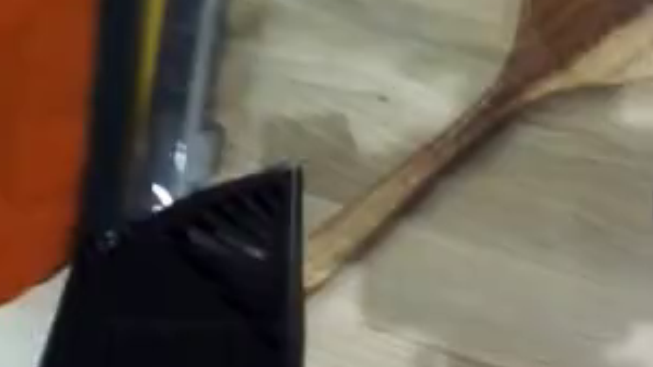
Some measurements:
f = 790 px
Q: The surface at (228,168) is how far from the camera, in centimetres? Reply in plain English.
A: Roughly 35.0cm.
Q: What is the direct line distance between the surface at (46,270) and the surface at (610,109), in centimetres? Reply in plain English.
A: Roughly 22.6cm in a straight line.
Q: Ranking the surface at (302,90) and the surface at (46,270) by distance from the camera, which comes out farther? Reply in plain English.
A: Probably the surface at (302,90).
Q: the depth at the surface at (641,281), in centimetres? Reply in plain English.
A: It's 32.2cm away.
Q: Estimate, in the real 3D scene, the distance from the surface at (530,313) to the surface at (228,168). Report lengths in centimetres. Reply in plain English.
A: 14.2cm
